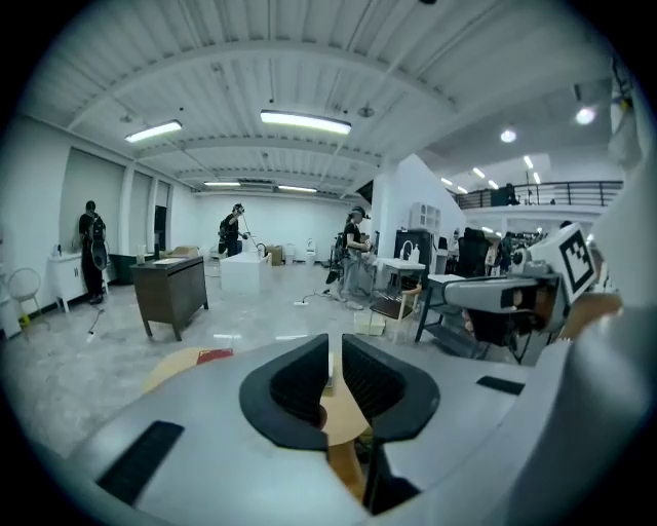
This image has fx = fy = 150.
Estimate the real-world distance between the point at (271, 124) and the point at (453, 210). Around 541.9 centimetres
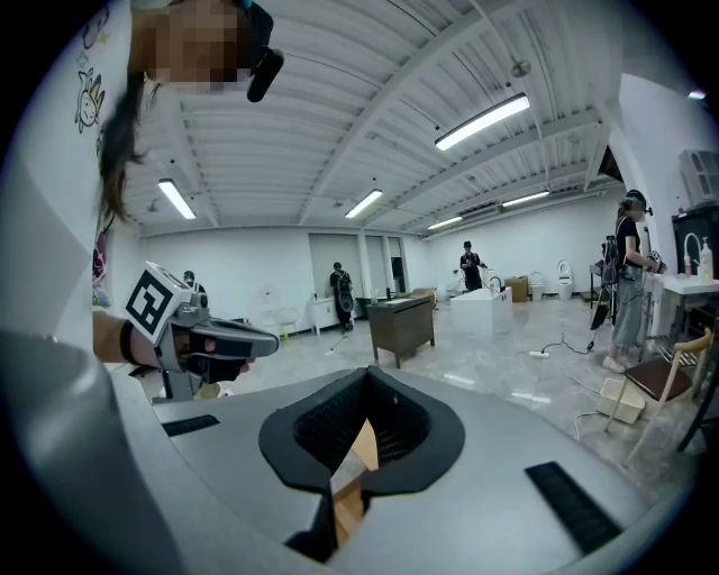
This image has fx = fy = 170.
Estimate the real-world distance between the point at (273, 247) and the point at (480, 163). Around 452.0 centimetres
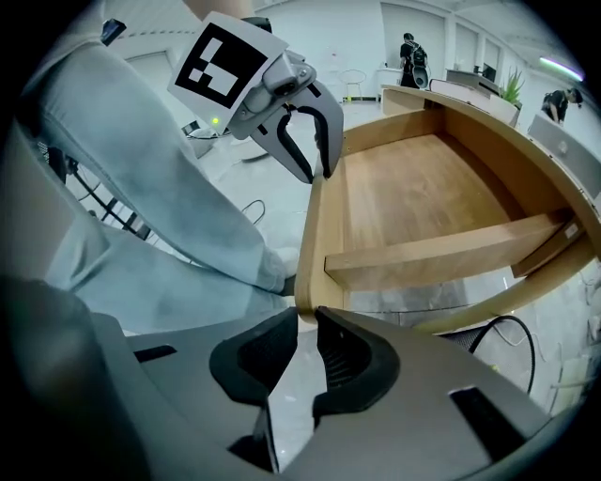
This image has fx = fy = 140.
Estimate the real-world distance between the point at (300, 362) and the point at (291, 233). Around 45.8 centimetres
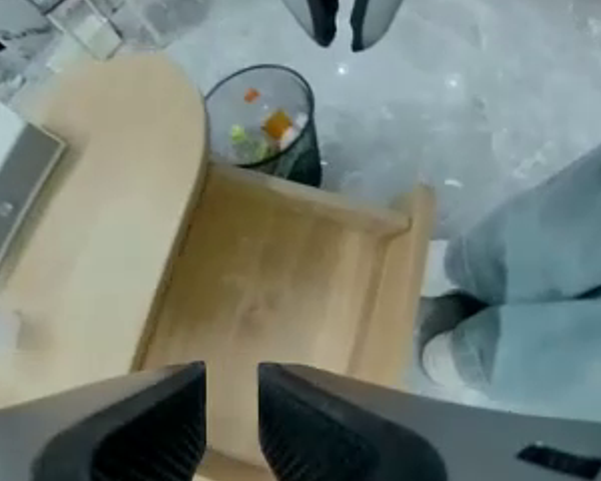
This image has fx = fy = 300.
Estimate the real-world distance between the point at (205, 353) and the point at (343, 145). Around 60.3 centimetres
